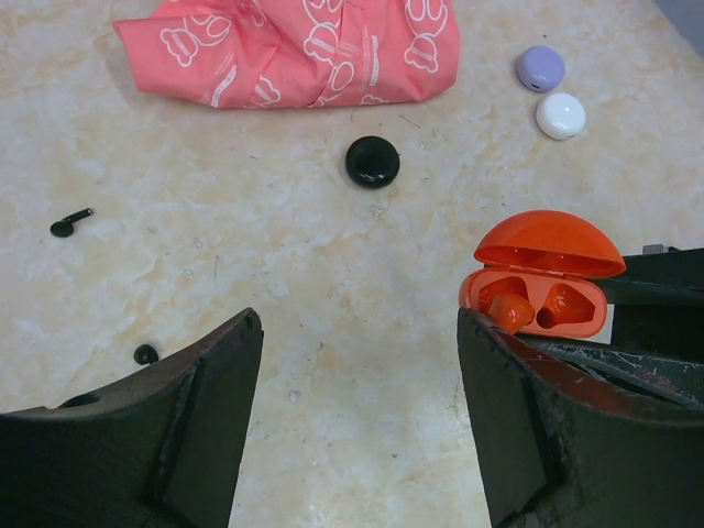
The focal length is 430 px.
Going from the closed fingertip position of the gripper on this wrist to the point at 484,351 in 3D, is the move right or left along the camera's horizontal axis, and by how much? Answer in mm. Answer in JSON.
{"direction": "right", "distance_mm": 33}

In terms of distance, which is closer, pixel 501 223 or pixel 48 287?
pixel 501 223

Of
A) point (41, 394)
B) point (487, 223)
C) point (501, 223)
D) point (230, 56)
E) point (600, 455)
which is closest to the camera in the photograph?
point (600, 455)

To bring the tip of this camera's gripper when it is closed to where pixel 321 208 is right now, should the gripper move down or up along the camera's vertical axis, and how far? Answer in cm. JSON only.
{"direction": "up", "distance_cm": 6.8}

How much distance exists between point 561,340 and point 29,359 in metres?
0.351

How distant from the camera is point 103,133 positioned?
0.365m

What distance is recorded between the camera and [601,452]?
6.0cm

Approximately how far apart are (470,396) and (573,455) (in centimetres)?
6.3

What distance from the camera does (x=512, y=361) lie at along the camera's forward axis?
9.7 centimetres

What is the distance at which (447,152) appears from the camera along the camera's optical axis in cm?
41.2

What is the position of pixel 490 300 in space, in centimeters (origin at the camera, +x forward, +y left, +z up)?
(14.6, -4.5, -1.2)

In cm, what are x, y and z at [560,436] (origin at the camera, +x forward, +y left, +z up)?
(7.3, -3.5, -2.9)

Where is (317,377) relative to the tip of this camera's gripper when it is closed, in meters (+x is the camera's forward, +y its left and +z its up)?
(0.187, 0.032, -0.069)

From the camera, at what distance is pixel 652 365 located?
0.140 metres

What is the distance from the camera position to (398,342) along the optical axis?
353 millimetres

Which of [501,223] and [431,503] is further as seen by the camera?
[431,503]

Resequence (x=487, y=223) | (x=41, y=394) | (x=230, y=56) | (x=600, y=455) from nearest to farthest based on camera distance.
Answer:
1. (x=600, y=455)
2. (x=41, y=394)
3. (x=230, y=56)
4. (x=487, y=223)

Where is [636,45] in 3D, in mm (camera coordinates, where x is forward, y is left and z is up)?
(491, -322, 253)

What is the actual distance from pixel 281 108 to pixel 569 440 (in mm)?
385

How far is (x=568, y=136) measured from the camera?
43.0 cm

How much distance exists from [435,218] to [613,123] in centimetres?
23.8

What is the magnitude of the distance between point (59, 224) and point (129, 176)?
6.5 cm

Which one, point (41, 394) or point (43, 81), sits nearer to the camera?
point (41, 394)

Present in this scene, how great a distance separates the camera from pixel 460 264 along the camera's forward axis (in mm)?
381

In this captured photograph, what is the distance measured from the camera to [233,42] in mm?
363

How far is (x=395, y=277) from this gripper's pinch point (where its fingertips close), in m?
0.222

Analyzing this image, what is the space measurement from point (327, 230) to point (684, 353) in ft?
0.866
